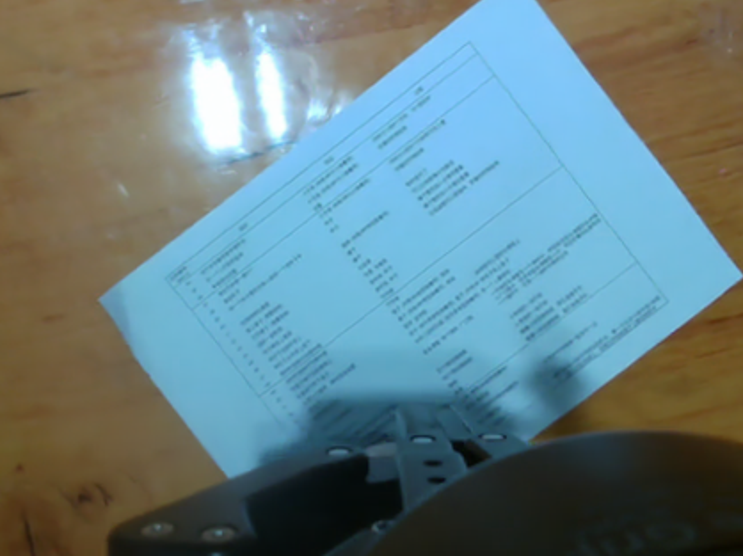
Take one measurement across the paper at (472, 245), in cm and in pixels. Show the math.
Actual size: about 29.7 cm
Edge pixels: (208, 448), (628, 126)
Apparent size = sqrt((628 - 208)^2 + (448 - 126)^2) = 529 px
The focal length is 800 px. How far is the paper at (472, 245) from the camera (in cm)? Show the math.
Distance from the camera = focal length * actual size / apparent size = 800 * 29.7 / 529 = 44.9 cm
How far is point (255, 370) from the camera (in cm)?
45.4
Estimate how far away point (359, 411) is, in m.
0.46
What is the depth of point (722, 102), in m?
0.45
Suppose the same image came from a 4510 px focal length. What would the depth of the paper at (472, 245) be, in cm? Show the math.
Distance from the camera = focal length * actual size / apparent size = 4510 * 29.7 / 529 = 253.2 cm
